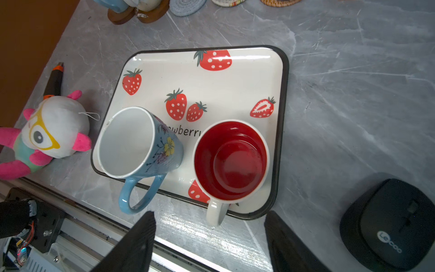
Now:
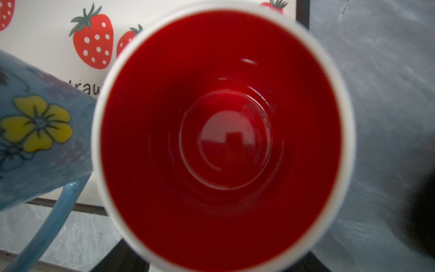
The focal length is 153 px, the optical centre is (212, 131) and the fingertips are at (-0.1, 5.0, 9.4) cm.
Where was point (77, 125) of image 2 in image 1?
[175, 148]
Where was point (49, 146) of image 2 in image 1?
[169, 155]
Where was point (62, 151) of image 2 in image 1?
[170, 158]
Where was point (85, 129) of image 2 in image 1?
[176, 149]
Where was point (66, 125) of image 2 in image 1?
[173, 147]
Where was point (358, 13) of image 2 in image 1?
[315, 109]
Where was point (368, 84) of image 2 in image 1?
[319, 147]
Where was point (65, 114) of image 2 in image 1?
[173, 143]
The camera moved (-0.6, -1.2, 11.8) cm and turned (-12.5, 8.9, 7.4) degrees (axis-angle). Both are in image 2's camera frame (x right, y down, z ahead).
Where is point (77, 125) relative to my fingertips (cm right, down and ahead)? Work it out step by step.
Match in image 1: (175, 148)
Lens distortion: small
With the camera's turn undone = (175, 148) rotated by (12.5, -8.9, -7.4) degrees = (149, 121)
Parallax in x = 149 - 77 = 72 px
Pixels from centre = 149 - 212 = -63 px
Depth = (focal length * move right - pixels from centre * move ahead) / parallax = (153 * (-0.6) - (-63) * 11.8) / 72 = (-91.8 - (-743.4)) / 72 = 651.6 / 72 = 9.1 cm
Right of the camera = (x - centre x) * depth / focal length = (77 - 212) * 9.1 / 153 = -8.0 cm
Down from the camera = (y - centre y) * depth / focal length = (125 - 131) * 9.1 / 153 = -0.4 cm
From the fingertips = (right, down, depth) - fingertips = (-8.0, -0.4, 9.1) - (-0.1, 5.0, 9.4) = (-7.9, -5.4, -0.3) cm
Between the fingers? no
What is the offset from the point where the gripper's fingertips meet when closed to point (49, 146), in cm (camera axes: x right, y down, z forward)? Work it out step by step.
Match in image 1: (169, 155)
Lens distortion: small
With the camera's turn undone = (169, 155) rotated by (12.5, -8.9, -7.4) degrees = (144, 129)
Parallax in x = 144 - 49 = 95 px
Pixels from centre = 144 - 212 = -68 px
Depth = (focal length * move right - pixels from centre * move ahead) / parallax = (153 * (-0.6) - (-68) * 11.8) / 95 = (-91.8 - (-802.4)) / 95 = 710.6 / 95 = 7.5 cm
Right of the camera = (x - centre x) * depth / focal length = (49 - 212) * 7.5 / 153 = -8.0 cm
Down from the camera = (y - centre y) * depth / focal length = (146 - 131) * 7.5 / 153 = 0.7 cm
From the fingertips = (right, down, depth) - fingertips = (-8.0, 0.7, 7.5) - (-0.1, 5.0, 9.4) = (-7.9, -4.3, -1.9) cm
Between the fingers? no
